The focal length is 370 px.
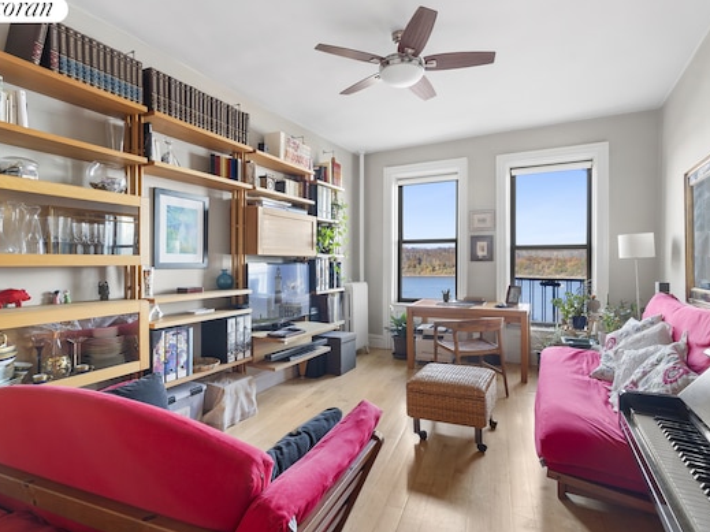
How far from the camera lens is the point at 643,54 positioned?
267 centimetres

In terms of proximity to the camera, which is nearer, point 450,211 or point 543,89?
point 543,89

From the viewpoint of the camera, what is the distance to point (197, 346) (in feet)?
9.65

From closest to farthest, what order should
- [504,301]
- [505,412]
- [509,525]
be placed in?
1. [509,525]
2. [505,412]
3. [504,301]

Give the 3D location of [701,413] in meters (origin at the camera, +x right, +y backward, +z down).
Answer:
(1.21, -1.30, 0.52)

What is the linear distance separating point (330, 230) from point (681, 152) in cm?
321

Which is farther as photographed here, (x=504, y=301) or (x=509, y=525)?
(x=504, y=301)

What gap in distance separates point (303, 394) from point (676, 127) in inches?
156

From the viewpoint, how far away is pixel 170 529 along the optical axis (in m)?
0.79

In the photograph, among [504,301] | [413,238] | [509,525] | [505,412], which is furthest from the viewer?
[413,238]

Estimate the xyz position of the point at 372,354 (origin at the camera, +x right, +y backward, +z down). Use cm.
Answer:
(23, -479, 114)

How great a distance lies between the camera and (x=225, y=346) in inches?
113

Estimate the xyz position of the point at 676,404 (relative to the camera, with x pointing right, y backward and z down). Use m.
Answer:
(1.24, -1.43, 0.53)

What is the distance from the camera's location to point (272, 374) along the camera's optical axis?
365cm

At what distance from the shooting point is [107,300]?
226 cm

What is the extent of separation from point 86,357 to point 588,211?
15.7ft

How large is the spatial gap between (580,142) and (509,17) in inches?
90.6

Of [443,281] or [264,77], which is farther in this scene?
[443,281]

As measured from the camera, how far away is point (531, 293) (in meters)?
4.45

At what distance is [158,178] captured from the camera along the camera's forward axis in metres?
2.66

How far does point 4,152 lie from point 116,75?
27.9 inches

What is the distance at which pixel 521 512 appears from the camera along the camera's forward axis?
1.79 m

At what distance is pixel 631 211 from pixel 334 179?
10.4 ft
